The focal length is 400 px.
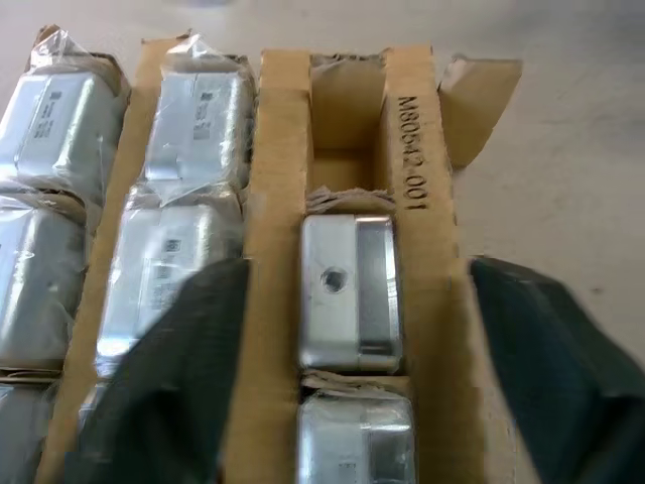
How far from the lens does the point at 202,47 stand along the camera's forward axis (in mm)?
127

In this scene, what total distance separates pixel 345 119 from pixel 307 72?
0.86 inches

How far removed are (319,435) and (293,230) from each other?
5.2 cm

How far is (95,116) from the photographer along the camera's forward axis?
0.395 ft

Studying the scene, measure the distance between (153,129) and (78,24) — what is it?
0.126m

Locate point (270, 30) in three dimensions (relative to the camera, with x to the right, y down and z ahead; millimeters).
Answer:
(-26, -105, 194)

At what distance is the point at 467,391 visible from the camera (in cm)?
9.1

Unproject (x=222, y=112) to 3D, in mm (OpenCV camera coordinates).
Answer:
(-30, -39, 118)

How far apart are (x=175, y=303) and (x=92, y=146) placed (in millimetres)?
67

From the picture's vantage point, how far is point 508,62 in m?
0.125

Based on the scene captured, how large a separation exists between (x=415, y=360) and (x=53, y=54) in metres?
0.143

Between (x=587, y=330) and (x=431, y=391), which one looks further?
(x=431, y=391)

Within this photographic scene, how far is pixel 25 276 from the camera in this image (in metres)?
0.095

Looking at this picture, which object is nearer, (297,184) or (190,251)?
(190,251)

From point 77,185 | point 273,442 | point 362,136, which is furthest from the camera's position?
point 362,136

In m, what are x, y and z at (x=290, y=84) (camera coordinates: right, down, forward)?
(-0.011, -0.054, 0.133)

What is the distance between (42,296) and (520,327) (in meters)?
0.110

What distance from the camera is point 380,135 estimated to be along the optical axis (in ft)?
0.460

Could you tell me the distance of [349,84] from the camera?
13.7 cm

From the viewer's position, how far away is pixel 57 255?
104 mm

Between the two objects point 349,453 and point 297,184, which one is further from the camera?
point 297,184

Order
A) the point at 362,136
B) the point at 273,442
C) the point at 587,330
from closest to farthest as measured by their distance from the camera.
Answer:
the point at 587,330 → the point at 273,442 → the point at 362,136

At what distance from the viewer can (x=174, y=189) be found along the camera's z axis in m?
0.107
